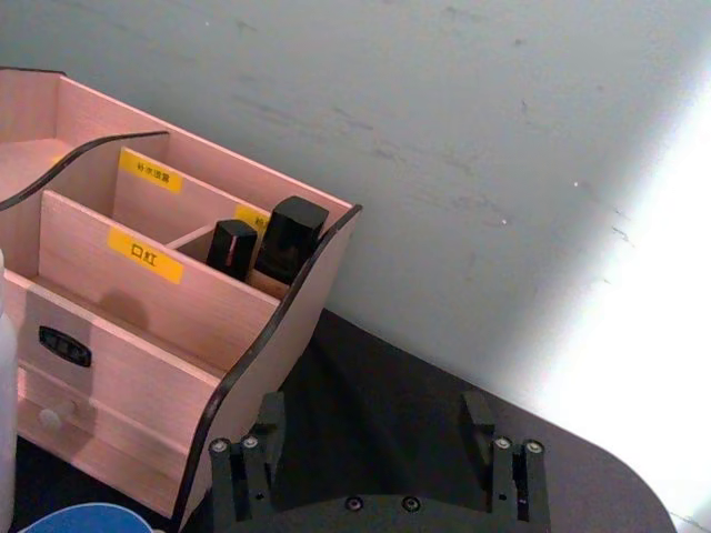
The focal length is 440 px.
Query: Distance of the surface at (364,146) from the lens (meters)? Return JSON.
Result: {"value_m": 0.390}
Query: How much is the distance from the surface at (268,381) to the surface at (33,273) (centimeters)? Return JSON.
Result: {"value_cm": 16.3}
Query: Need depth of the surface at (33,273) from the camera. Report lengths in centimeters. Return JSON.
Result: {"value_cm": 27.4}
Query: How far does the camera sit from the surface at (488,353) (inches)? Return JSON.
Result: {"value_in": 16.8}
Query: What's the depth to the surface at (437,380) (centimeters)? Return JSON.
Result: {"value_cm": 40.5}
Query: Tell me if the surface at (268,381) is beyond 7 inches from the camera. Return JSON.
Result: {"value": true}
